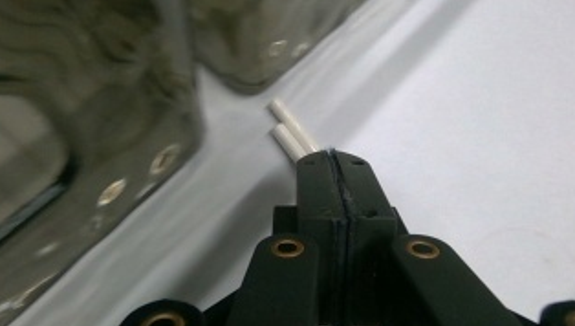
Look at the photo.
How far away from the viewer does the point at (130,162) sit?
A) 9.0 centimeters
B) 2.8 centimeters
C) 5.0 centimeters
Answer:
A)
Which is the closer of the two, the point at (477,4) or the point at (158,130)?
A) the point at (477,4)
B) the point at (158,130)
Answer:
B)
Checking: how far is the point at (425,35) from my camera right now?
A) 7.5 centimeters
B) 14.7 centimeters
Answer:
B)
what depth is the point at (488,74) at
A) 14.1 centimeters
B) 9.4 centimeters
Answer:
A)
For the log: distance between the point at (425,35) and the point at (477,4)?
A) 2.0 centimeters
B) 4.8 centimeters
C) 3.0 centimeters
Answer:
C)
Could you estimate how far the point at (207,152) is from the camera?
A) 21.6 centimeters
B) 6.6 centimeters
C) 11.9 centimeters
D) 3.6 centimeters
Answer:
C)
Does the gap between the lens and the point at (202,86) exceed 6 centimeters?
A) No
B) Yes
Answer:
B)
